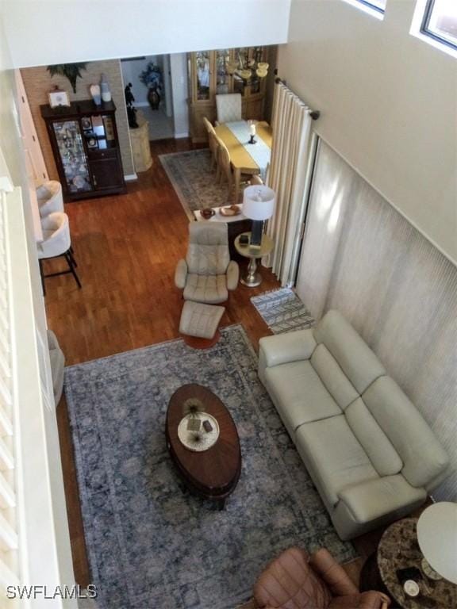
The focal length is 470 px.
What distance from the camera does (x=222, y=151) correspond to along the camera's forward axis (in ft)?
26.1

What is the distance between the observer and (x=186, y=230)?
7.45 metres

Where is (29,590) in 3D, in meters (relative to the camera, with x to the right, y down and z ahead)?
(-0.47, 0.68, 1.10)

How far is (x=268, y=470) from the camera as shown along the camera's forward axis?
446 cm

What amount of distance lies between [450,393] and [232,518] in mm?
2140

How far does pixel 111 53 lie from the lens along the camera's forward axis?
14.7 feet

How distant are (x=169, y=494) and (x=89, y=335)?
2.29m

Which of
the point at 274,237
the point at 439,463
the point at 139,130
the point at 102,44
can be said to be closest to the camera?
the point at 439,463

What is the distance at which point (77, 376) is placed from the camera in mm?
5227

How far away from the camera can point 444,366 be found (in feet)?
12.3

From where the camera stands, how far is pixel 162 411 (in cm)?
492

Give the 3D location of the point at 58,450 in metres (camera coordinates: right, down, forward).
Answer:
(-0.87, 0.75, 2.38)

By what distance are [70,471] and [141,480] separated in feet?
2.28

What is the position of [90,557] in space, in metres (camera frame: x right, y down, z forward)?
(-1.15, 2.10, 3.87)

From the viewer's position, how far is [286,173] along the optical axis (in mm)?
5613

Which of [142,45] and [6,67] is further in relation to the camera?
[142,45]

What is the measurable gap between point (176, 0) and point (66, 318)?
3.73 meters

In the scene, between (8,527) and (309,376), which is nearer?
(8,527)

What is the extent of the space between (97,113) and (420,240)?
18.2ft

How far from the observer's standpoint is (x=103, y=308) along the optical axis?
238 inches

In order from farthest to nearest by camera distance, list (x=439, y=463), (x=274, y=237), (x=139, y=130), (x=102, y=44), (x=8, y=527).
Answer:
1. (x=139, y=130)
2. (x=274, y=237)
3. (x=102, y=44)
4. (x=439, y=463)
5. (x=8, y=527)

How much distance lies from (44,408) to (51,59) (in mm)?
3759

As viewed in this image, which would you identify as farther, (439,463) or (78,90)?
(78,90)
